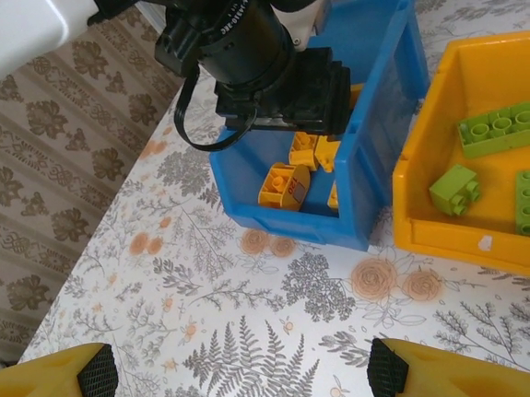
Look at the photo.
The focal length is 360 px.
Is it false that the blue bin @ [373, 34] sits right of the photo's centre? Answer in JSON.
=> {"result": "no"}
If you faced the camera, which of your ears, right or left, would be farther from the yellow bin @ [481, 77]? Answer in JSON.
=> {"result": "right"}
